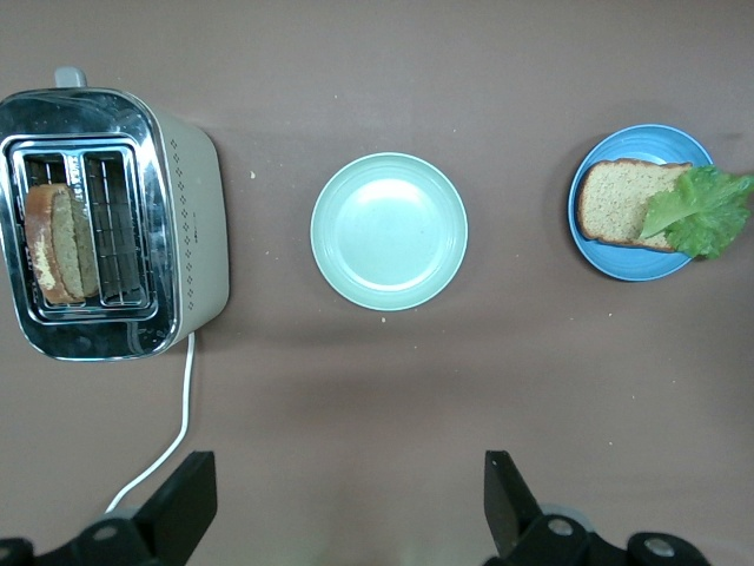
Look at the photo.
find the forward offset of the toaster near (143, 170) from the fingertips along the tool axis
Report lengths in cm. 25.2 cm
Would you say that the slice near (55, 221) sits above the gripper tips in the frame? yes
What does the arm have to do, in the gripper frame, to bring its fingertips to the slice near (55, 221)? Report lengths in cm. left by 26.1 cm, up by 9.9 cm and forward by 22.2 cm
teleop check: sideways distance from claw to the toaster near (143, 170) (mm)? left by 202 mm
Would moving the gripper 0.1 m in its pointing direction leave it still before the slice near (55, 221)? yes
